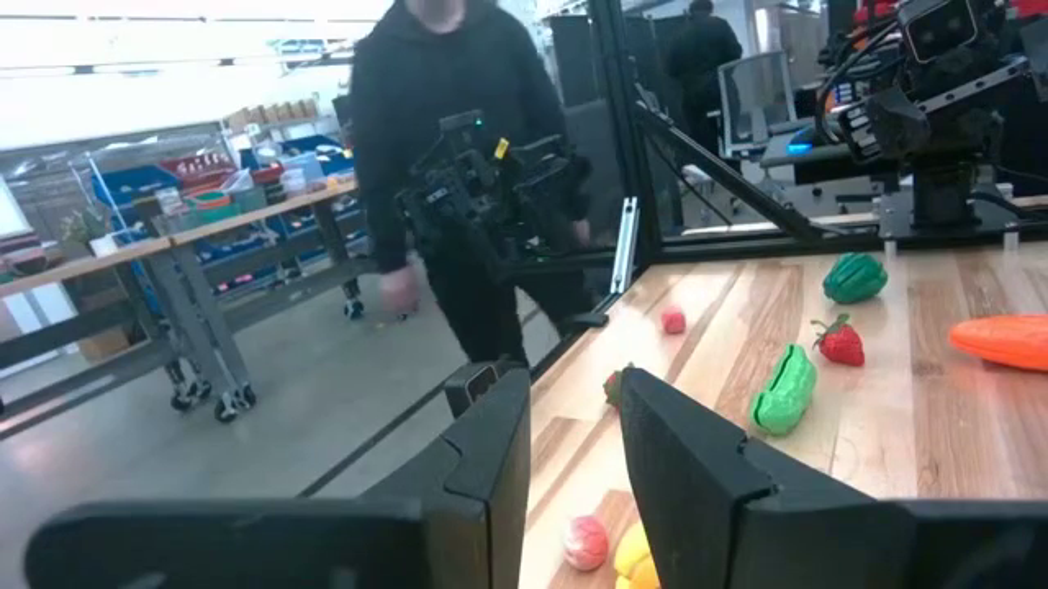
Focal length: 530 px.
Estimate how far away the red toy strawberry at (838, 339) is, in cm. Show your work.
Actual size ≈ 3.6 cm
Endpoints: (835, 320), (842, 362)
Apparent size = sqrt((842 - 835)^2 + (362 - 320)^2) = 43 px
Depth = focal length * actual size / apparent size = 530 * 3.6 / 43 = 44.4 cm
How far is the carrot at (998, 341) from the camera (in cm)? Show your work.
Actual size ≈ 3.4 cm
Endpoints: (998, 316), (998, 362)
Apparent size = 362 - 316 = 46 px
Depth = focal length * actual size / apparent size = 530 * 3.4 / 46 = 39.2 cm
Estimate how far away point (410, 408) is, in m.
2.39
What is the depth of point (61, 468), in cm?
268.9
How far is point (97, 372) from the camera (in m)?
3.38
